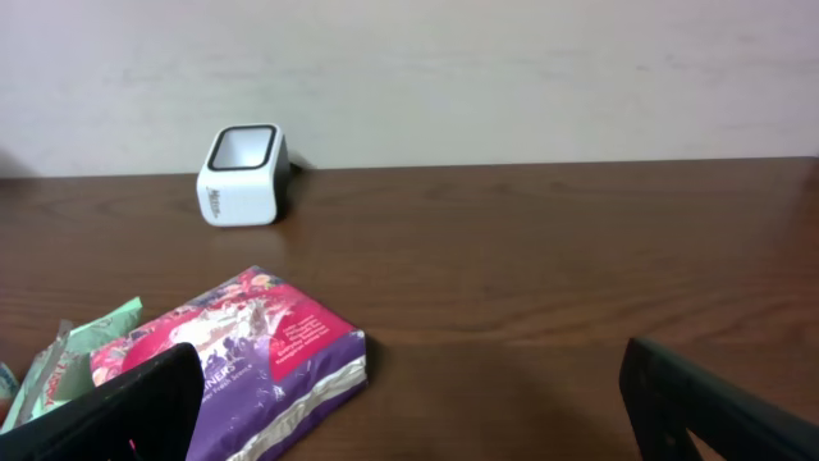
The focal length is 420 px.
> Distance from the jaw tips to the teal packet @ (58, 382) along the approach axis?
Approximately 11.5 cm.
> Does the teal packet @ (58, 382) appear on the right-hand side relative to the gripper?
No.
